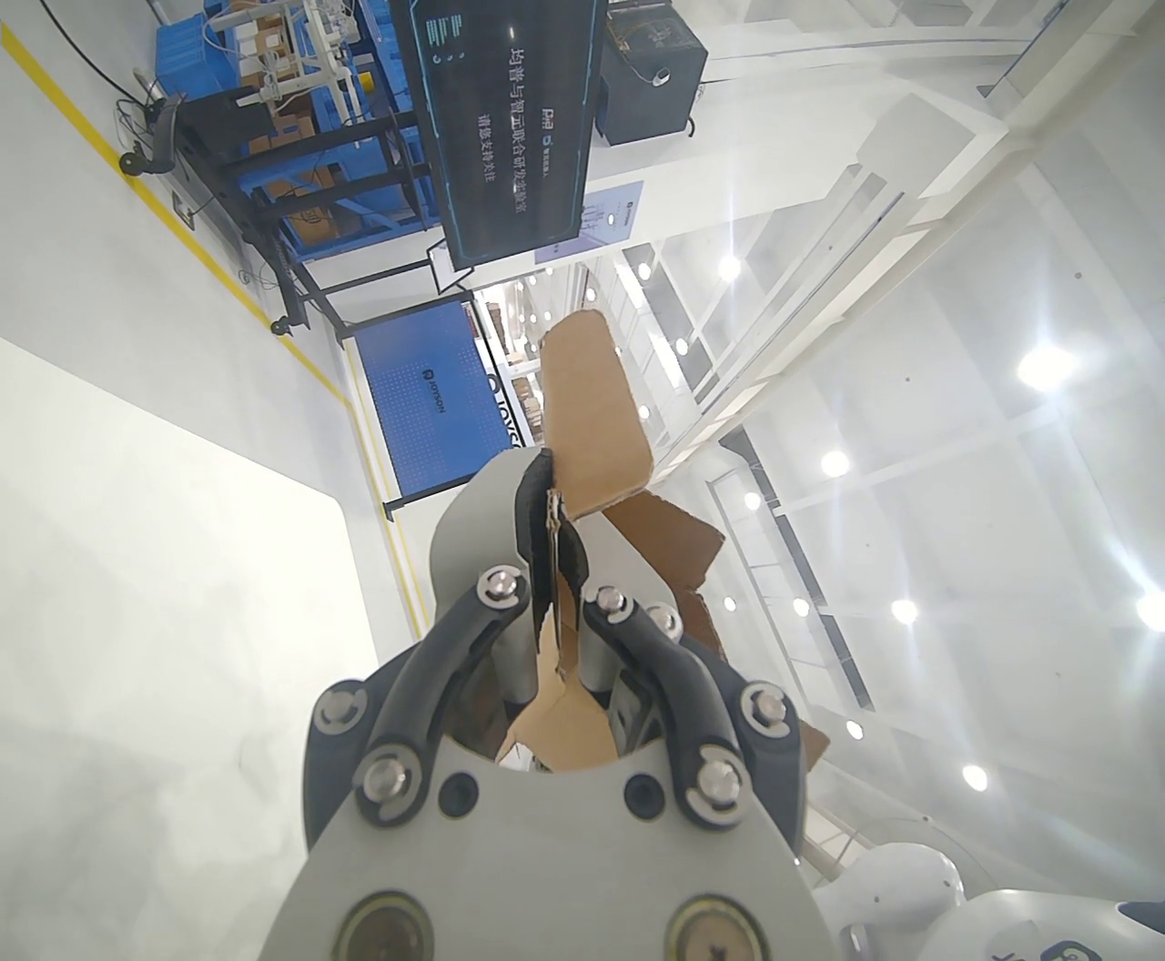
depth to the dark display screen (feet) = 6
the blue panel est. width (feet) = 3
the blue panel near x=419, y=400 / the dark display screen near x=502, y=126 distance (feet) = 6
